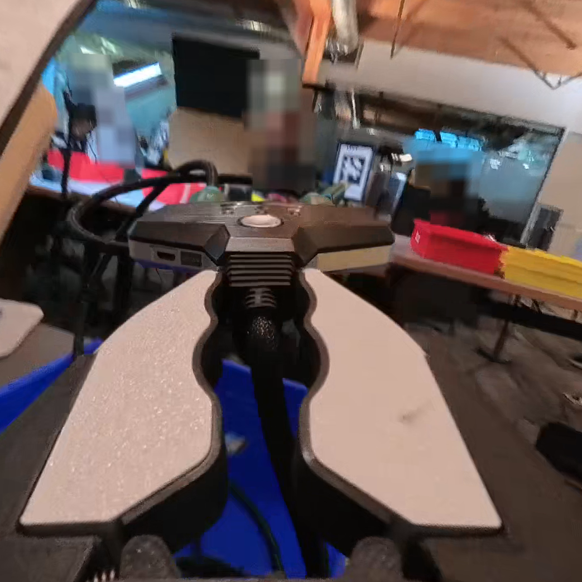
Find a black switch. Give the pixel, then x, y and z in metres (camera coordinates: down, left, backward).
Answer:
[261,240], at (-0.015, 0.010, -0.143)

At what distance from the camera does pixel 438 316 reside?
2100 millimetres

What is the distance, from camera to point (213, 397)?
3.34 inches

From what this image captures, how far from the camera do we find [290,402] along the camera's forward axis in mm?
361

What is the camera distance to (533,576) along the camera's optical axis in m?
0.059

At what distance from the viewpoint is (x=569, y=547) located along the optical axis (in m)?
0.062

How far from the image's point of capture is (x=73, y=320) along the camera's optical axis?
6.868 ft

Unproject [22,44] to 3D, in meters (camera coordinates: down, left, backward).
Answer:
(-0.235, 0.259, -0.422)

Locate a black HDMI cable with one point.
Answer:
[267,394]

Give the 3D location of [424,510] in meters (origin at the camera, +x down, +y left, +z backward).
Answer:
(0.032, -0.019, -0.066)

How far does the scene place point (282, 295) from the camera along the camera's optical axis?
0.424ft

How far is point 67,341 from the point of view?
54.8 centimetres
